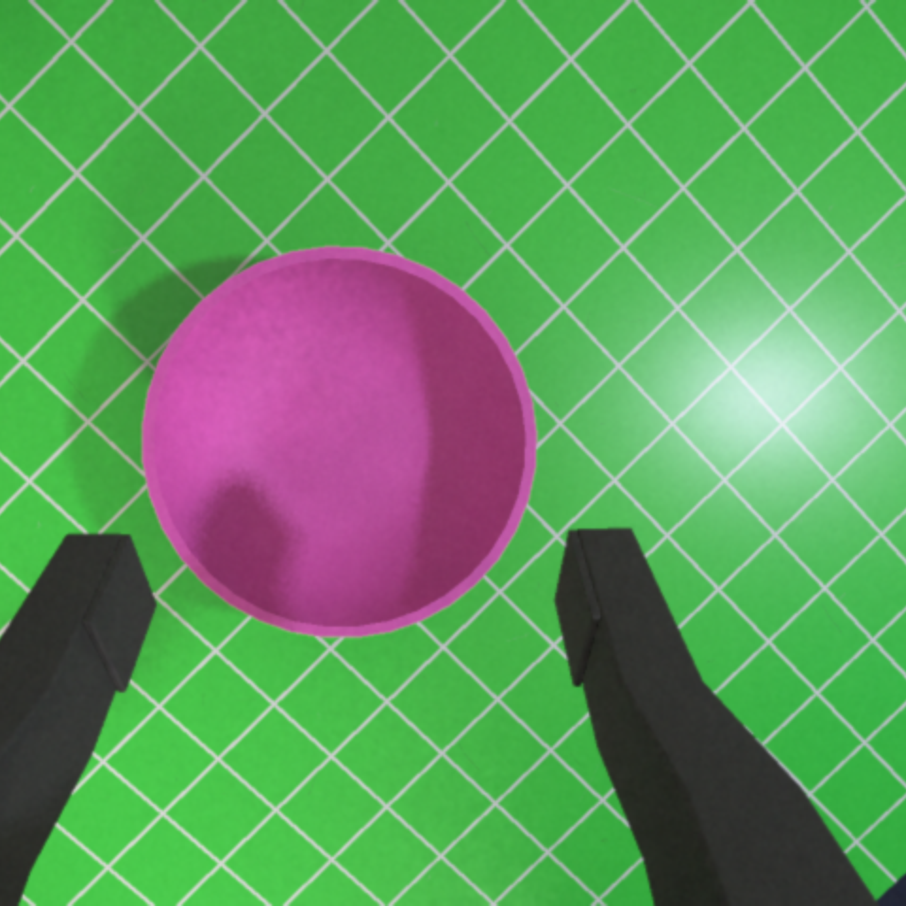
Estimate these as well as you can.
is it lined up with the bowl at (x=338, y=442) within 20 millimeters or not
Yes or no? Answer: no
How far must I translate sideways so my jaws align with the surface at (x=116, y=172), in mm? Answer: 73 left
For alignment with the surface at (x=861, y=25), what lateral step should the arm take, in mm? Answer: 147 right
Within 40 millimeters, is the end effector aimed at the surface at (x=367, y=378)? Yes or no? Answer: yes
